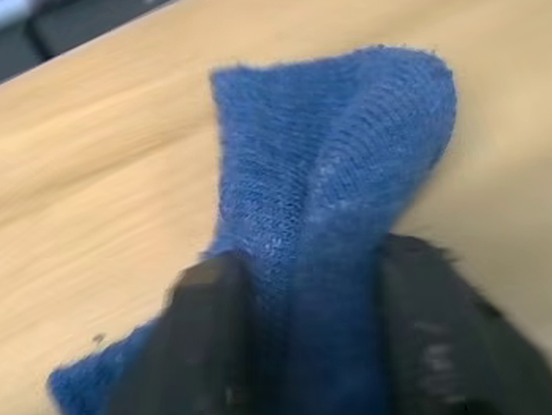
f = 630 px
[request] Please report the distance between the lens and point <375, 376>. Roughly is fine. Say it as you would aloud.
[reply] nine centimetres
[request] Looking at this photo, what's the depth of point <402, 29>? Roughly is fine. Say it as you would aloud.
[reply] fourteen centimetres
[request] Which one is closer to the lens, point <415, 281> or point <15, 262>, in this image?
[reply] point <415, 281>
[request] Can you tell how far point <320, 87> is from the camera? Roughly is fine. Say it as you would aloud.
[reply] eleven centimetres
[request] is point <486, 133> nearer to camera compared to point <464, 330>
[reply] nope
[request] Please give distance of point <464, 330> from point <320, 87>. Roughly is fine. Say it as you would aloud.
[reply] five centimetres
